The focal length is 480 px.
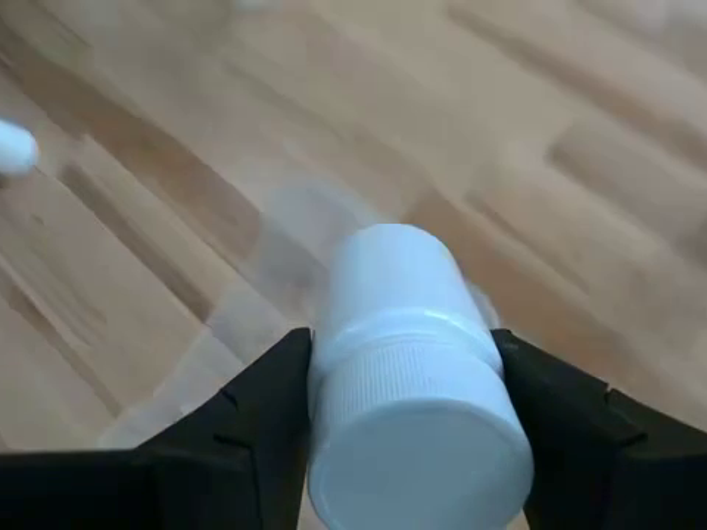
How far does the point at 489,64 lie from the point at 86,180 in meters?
0.32

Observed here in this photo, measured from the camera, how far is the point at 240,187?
13.41 inches

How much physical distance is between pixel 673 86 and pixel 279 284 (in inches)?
10.46

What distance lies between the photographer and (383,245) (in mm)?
111

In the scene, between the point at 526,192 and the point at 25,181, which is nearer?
the point at 526,192

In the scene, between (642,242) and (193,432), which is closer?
(193,432)

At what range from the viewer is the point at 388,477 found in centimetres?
7.1

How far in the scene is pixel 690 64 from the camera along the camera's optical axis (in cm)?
26.5

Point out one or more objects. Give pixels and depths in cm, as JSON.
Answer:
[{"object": "white pill bottle", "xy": [396, 295], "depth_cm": 8.8}]

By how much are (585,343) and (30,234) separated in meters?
0.43

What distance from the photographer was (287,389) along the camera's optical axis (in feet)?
0.25

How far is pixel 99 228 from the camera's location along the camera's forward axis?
14.98 inches

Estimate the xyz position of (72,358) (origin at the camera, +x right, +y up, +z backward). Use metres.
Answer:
(-0.218, -0.073, -0.371)

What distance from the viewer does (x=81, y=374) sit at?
0.37 meters

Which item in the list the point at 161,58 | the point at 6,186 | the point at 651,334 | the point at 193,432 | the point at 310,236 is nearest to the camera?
the point at 193,432

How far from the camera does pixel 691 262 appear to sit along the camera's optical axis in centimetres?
25.5

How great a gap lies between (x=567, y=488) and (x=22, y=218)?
0.47 metres

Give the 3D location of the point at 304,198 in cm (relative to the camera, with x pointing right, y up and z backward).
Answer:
(-3.3, 4.5, -32.5)
